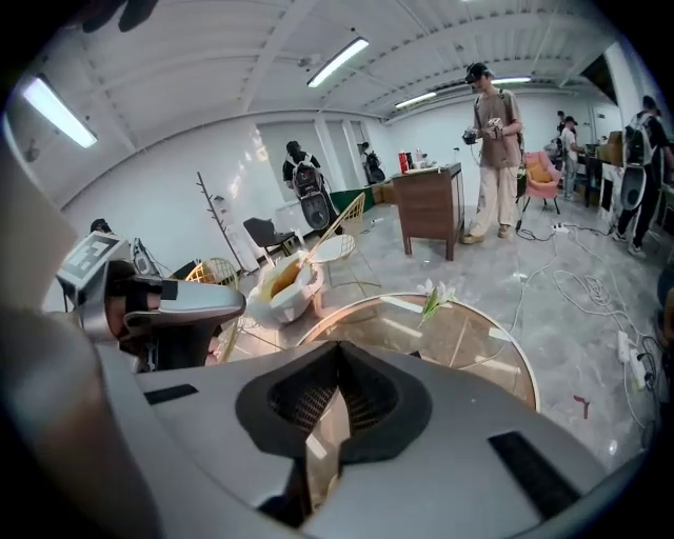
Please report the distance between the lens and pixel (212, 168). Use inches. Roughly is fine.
About 87 in
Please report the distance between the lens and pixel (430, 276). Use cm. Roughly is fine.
About 115 cm
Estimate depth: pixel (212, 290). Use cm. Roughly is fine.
About 12 cm
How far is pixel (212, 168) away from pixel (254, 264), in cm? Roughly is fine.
About 197 cm
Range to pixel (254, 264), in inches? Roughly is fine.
About 105 in
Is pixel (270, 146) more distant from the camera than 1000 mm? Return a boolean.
True
